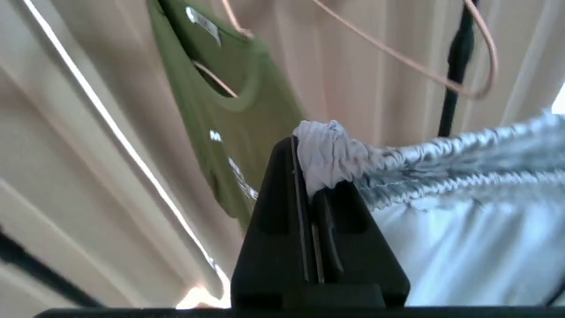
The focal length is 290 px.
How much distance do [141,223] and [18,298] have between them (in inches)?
16.13

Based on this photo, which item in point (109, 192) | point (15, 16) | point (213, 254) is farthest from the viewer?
point (213, 254)

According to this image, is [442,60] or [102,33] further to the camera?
[442,60]

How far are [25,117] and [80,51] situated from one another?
0.20 m

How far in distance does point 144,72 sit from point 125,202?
1.225 feet

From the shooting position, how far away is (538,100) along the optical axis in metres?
1.04

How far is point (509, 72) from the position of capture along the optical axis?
89.5 centimetres

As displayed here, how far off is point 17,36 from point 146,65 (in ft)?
0.60

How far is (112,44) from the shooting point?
495 millimetres

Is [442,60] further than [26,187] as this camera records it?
Yes

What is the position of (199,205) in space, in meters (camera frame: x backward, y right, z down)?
(-0.771, -0.203, 0.123)

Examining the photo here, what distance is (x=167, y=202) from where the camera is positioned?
28.95 inches

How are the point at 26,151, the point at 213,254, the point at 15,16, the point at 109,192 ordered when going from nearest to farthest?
1. the point at 15,16
2. the point at 26,151
3. the point at 109,192
4. the point at 213,254

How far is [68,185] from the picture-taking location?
0.66 meters

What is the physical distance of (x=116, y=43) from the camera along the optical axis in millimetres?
497

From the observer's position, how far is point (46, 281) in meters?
0.43

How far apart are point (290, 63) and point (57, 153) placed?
0.54m

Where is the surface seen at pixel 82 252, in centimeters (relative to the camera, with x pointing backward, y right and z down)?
(-76.8, -51.7, 24.9)

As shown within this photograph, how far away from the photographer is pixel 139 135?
23.29 inches

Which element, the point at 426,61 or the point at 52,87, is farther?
the point at 426,61

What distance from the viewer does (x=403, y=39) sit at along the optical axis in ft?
2.24

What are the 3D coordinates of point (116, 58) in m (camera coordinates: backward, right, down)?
(-0.507, -0.280, -0.178)

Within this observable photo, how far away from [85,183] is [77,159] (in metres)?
0.07
